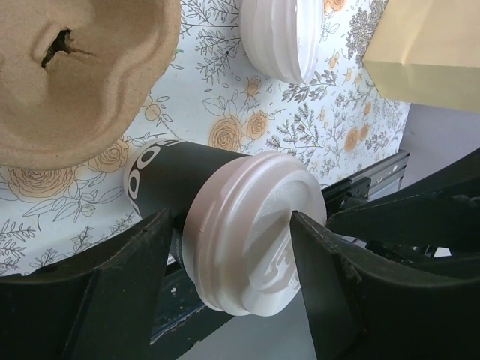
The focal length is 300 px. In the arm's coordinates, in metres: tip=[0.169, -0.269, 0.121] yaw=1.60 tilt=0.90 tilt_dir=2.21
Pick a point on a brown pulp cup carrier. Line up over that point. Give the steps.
Brown pulp cup carrier: at (82, 61)
Spot straight below the gripper: (231, 218)
Offset right in the image ~ -0.041 m
Offset up in the image ~ 0.073 m
Image right, in the arm's axes = (cos(yaw), sin(yaw)) = (cos(1.60), sin(1.60)) = (-0.029, 1.000)
Image up, in the arm's axes = (-sin(yaw), cos(yaw)) = (-1.000, -0.029)
Move = offset right * image right + offset up * image up = -0.041 * (-0.029, 1.000) + 0.073 * (-1.000, -0.029) = (-0.072, -0.043) m
New position = tip + move = (0.169, -0.269) + (-0.072, -0.043) = (0.097, -0.312) m
Length of the move = sqrt((-0.072)**2 + (-0.043)**2) = 0.084 m
Lined up to begin with (within 0.02 m)? 0.084 >= 0.02, so no
